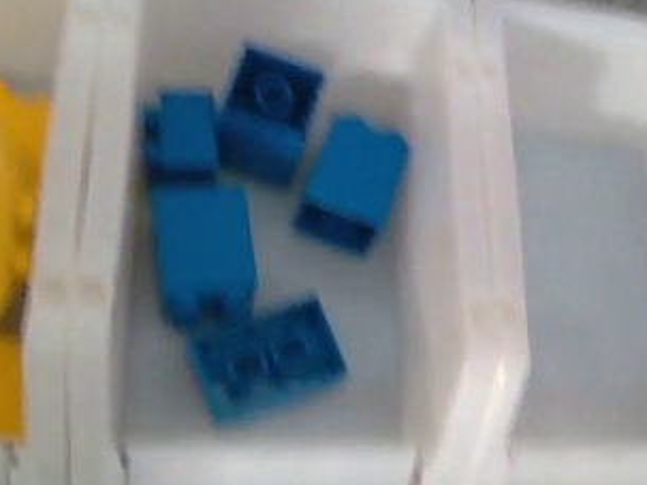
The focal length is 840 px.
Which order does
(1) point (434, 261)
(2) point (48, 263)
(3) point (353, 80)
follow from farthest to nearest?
(3) point (353, 80) > (1) point (434, 261) > (2) point (48, 263)

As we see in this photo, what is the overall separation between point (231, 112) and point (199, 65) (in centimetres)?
2.5

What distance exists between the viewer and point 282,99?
0.32m

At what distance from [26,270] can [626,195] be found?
0.25 metres

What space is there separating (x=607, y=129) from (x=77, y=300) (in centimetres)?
24.4

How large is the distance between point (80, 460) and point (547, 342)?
18.6 cm

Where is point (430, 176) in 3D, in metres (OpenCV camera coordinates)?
(0.039, -0.024, 0.301)

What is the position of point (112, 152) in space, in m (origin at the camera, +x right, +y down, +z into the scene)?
(-0.060, -0.025, 0.254)

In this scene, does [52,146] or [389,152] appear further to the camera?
[389,152]

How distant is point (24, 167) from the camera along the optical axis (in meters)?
0.27

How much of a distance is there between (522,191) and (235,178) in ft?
0.40

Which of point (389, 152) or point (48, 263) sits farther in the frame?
point (389, 152)

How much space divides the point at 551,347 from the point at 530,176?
79 millimetres

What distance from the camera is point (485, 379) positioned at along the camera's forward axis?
25.0 cm

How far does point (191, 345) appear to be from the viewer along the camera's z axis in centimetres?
29.0

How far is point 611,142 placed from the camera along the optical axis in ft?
1.24

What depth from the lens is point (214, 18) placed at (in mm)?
305

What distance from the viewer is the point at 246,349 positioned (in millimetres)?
293

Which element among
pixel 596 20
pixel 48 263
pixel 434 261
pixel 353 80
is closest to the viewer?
pixel 48 263

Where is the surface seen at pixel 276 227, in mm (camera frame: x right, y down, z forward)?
(-17, -6, 336)

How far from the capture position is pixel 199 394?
1.004 feet

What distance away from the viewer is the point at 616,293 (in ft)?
1.16
